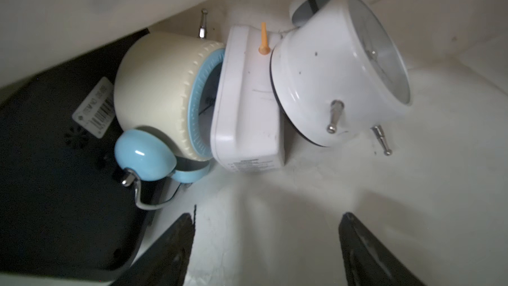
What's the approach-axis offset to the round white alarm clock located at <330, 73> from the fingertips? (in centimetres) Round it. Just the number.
3
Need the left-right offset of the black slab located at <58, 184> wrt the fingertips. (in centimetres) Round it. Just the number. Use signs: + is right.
-10
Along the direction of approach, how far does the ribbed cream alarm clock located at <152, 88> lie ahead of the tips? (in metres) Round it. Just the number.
0.05
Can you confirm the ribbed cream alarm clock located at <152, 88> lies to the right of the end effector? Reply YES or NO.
NO.
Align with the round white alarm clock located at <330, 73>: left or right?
right
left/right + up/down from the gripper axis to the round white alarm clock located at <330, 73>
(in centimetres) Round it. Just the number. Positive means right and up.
[3, 6]
